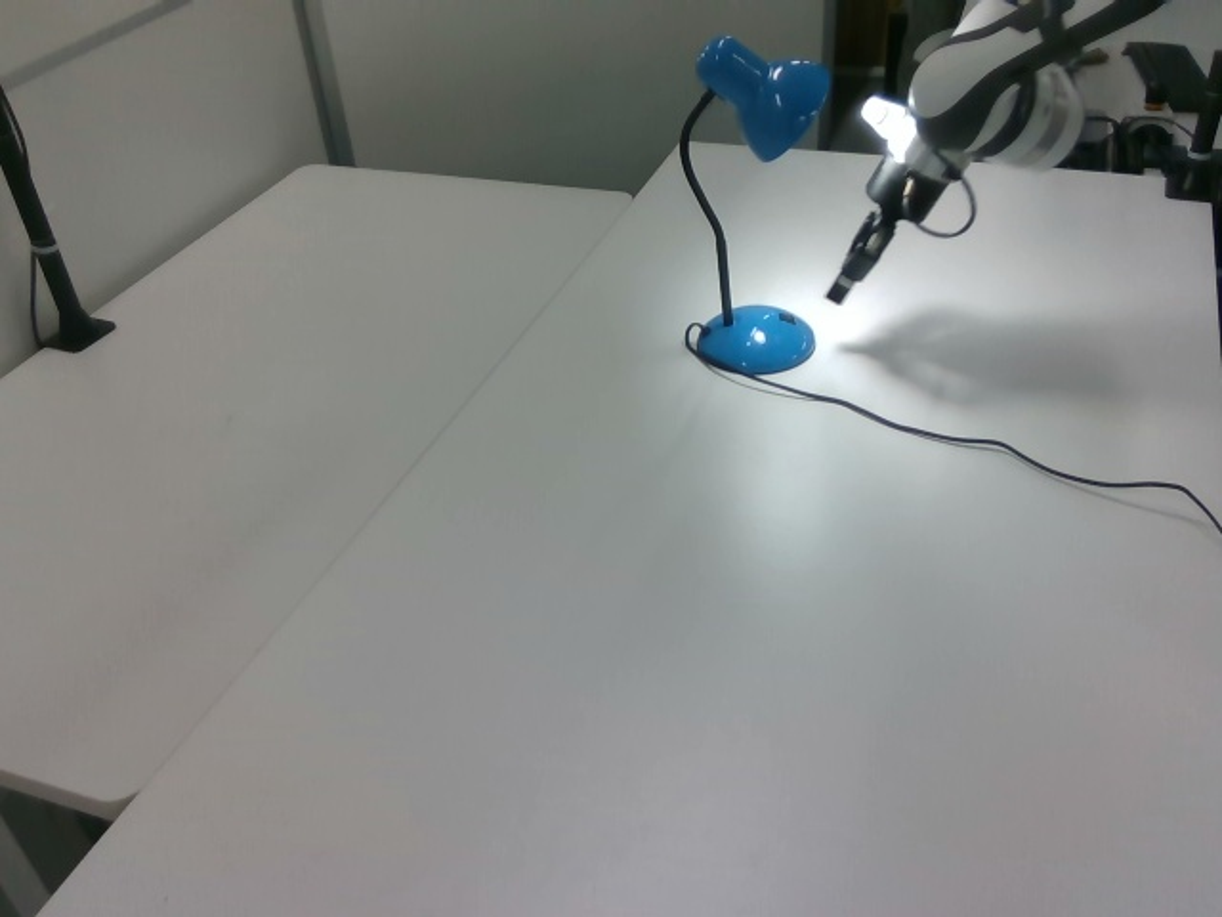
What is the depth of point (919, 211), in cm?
124.2
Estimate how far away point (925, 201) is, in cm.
123.5
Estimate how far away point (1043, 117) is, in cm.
107.9
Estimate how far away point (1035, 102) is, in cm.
106.9
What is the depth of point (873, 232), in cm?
125.4
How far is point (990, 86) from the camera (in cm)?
102.8
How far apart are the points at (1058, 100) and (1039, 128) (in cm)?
3.2
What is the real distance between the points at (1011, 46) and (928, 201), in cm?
24.2
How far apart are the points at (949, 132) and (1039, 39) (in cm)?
10.9
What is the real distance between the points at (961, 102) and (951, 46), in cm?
5.7
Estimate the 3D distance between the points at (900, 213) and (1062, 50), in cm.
28.4
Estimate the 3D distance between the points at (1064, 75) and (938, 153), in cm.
13.9
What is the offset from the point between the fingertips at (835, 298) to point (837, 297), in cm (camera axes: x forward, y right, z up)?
-1.5, -0.1, 0.0
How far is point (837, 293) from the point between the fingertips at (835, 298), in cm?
1.8
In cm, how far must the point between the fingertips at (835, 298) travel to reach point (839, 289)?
2.2
